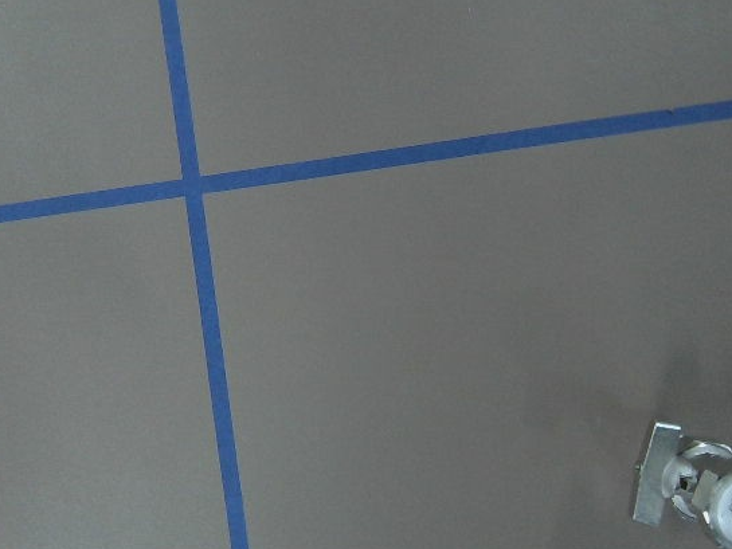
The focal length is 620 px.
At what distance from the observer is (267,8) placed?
1.169 ft

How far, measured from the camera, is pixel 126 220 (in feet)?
1.172

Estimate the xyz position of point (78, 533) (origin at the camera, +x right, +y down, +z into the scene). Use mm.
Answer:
(-169, 152, 358)

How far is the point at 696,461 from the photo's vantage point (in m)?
0.306

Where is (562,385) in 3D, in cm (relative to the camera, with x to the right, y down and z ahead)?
(11.1, 6.3, 35.4)

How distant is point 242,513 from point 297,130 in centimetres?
22.3

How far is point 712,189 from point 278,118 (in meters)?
0.246

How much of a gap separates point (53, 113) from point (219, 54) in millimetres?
103

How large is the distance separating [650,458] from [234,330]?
0.227 metres

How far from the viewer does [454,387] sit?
354mm

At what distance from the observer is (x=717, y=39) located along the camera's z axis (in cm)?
35.3

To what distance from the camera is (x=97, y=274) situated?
357mm

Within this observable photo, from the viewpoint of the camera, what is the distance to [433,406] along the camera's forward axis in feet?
1.163

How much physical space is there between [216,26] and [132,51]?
0.167ft

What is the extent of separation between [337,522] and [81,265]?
0.690ft

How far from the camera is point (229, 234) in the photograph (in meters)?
0.356

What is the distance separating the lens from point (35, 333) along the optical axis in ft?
1.174

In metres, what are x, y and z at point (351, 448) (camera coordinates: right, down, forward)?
(-0.008, 0.100, 0.355)
